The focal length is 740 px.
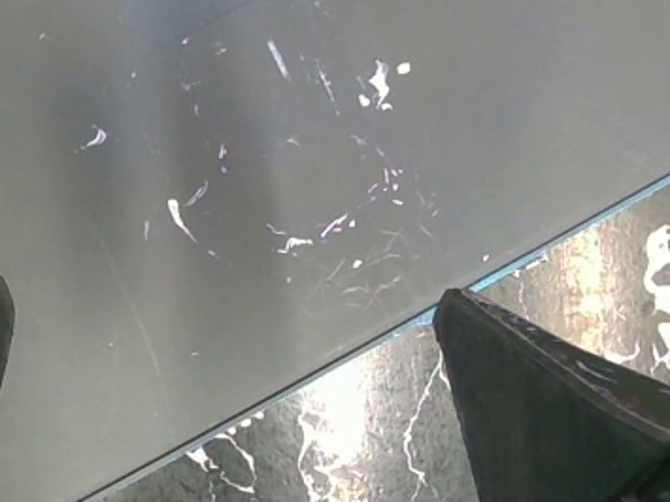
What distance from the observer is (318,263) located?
0.26 m

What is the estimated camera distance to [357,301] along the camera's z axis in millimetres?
260

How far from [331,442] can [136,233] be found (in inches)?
5.08

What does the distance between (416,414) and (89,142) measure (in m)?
0.18

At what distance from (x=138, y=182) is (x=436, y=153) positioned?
4.01 inches

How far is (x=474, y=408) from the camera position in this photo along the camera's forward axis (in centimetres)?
13.7

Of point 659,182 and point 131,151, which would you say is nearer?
point 131,151

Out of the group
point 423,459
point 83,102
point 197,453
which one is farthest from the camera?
point 423,459

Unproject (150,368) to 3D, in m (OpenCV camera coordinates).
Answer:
(-0.063, 0.040, 0.247)

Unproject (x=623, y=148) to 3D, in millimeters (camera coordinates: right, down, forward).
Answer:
(101, -37, 273)

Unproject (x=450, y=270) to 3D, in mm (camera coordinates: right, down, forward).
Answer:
(39, 7, 266)

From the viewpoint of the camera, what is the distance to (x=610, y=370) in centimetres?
10.7

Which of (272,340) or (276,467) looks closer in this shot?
(272,340)

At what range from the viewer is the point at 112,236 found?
0.779ft

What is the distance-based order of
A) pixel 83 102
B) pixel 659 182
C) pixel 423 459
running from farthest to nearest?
1. pixel 423 459
2. pixel 659 182
3. pixel 83 102

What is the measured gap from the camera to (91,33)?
226 millimetres

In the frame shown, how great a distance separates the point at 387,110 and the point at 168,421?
0.427 feet

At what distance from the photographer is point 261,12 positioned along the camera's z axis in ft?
0.78

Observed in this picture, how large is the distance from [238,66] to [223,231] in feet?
0.18

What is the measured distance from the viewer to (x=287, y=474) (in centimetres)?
31.0

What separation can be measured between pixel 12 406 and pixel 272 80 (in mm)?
140

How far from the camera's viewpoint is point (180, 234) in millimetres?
242

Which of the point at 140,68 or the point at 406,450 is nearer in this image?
the point at 140,68
